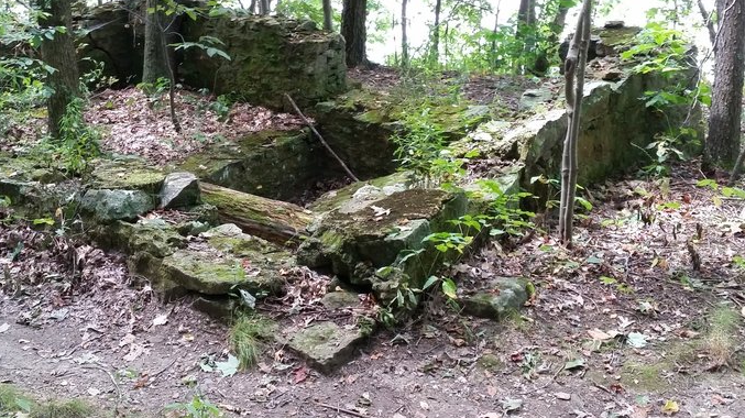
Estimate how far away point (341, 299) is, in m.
4.055
